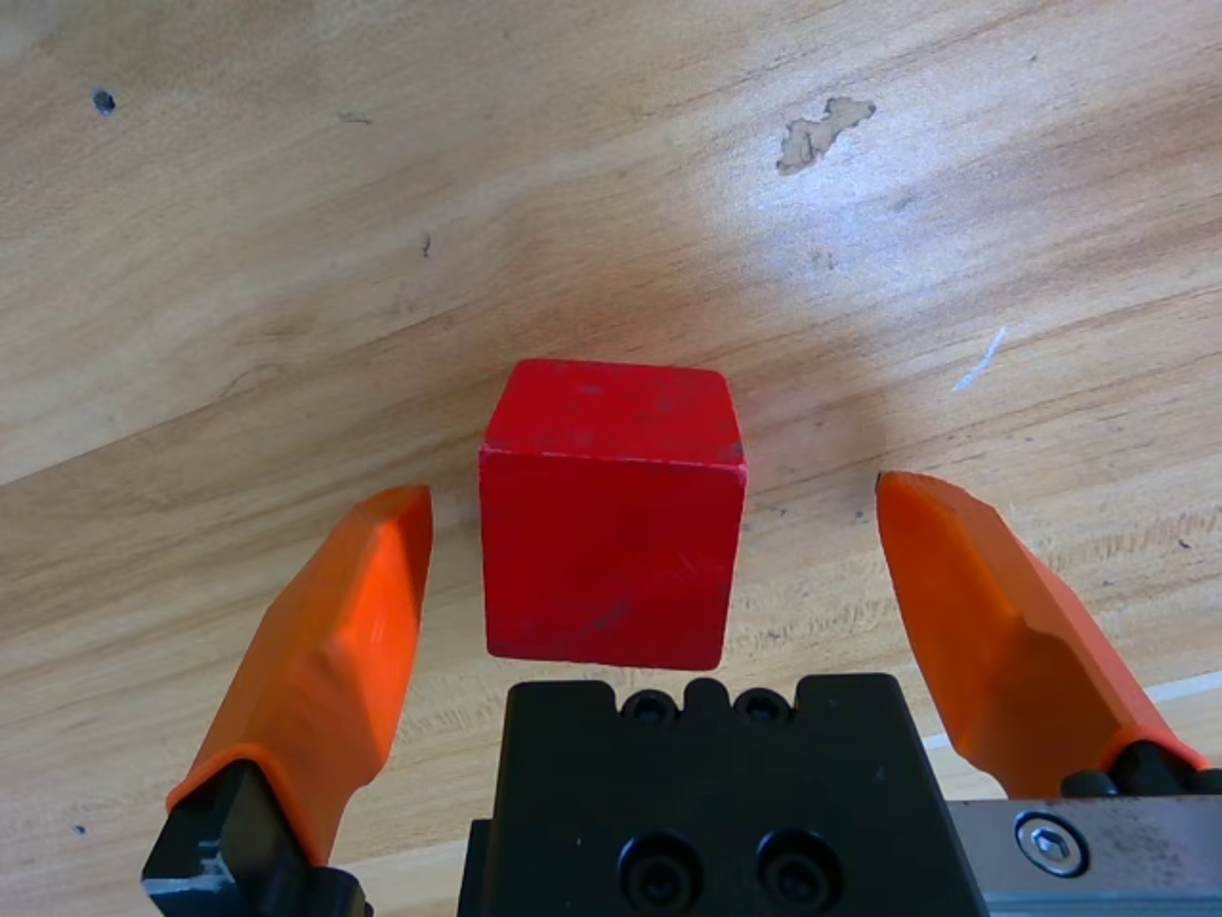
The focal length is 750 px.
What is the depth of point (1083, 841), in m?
0.067
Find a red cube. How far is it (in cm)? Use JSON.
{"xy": [611, 512], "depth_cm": 10.9}
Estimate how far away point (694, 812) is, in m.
0.066
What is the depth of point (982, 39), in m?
0.117
